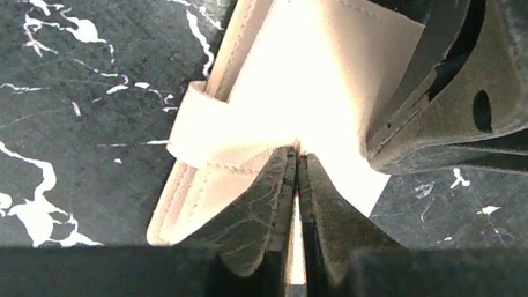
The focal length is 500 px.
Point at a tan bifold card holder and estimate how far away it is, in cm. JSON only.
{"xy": [318, 49], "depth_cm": 14.9}
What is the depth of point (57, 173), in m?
0.150
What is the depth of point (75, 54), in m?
0.137
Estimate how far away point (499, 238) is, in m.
0.255
